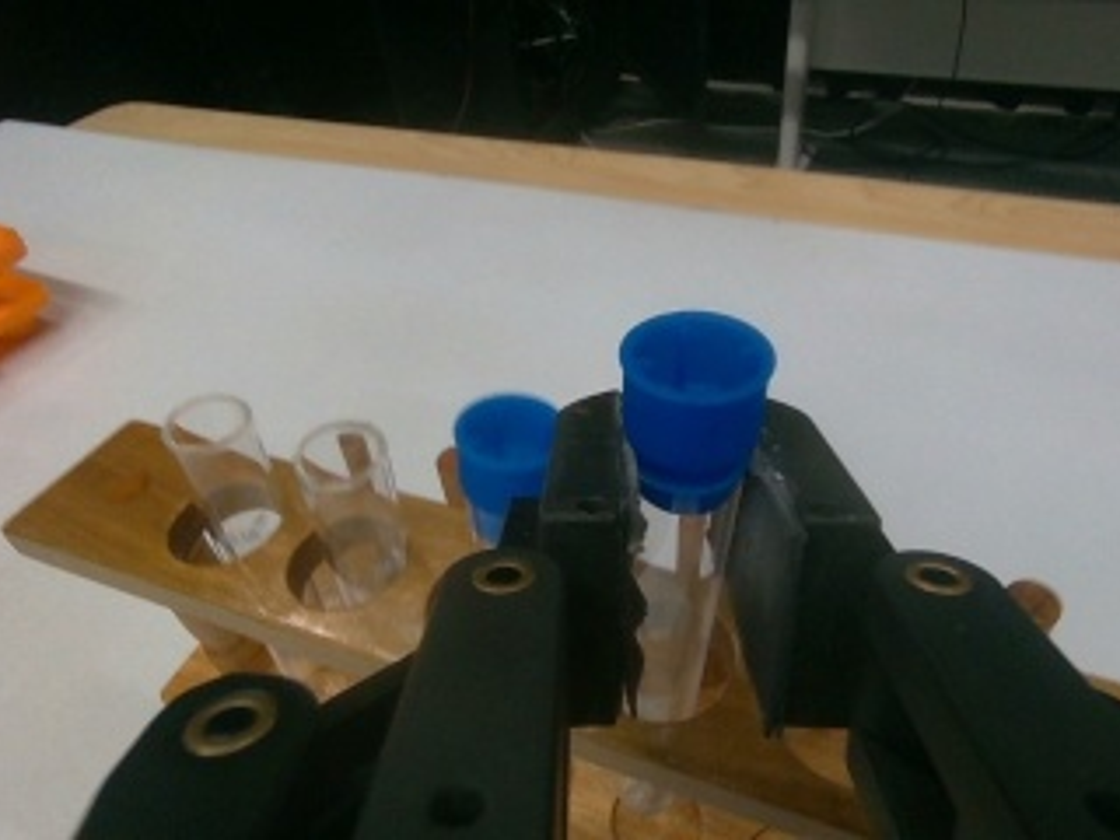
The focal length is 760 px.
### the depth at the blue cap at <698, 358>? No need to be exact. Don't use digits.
Three inches.

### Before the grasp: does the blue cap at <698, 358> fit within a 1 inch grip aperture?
Yep.

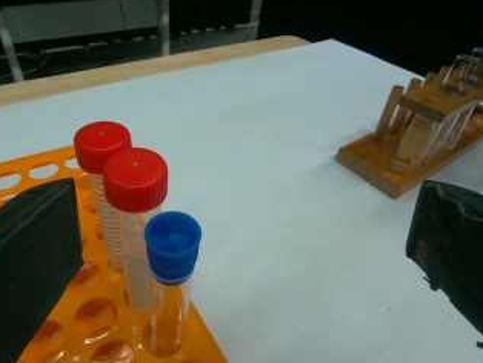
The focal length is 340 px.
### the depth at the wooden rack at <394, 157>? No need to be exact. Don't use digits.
Twelve inches.

